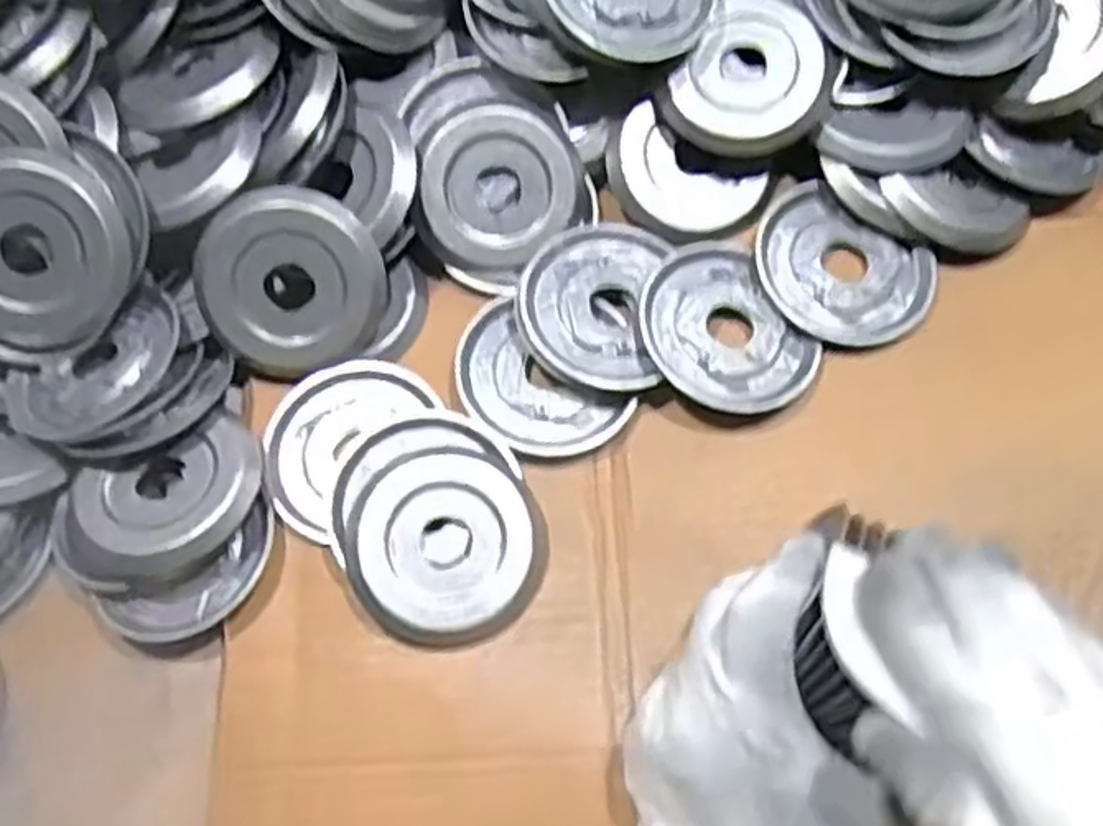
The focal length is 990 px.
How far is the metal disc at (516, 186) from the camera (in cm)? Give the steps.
Edges: (416, 195), (592, 194)
True size ~ 8.5 cm
Apparent size = sqrt((592 - 416)**2 + (195 - 194)**2) = 176 px
Depth = focal length * true size / apparent size = 990 * 8.5 / 176 = 47.8 cm
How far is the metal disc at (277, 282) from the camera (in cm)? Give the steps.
Edges: (192, 280), (387, 280)
True size ~ 9.0 cm
Apparent size = 387 - 192 = 195 px
Depth = focal length * true size / apparent size = 990 * 9.0 / 195 = 45.7 cm
